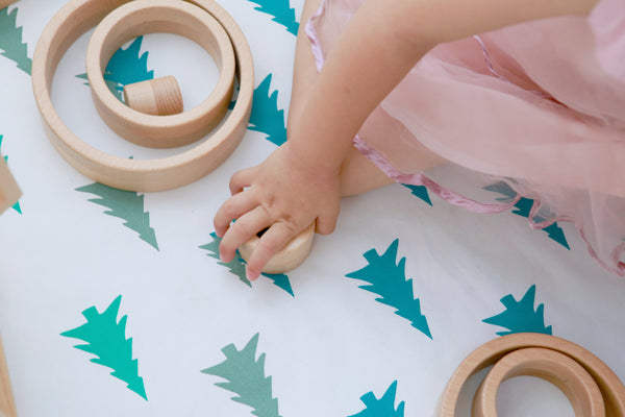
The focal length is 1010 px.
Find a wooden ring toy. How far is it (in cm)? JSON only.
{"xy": [284, 254], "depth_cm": 77.7}
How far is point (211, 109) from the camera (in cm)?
80.0
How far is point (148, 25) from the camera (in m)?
0.842
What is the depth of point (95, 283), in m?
0.778
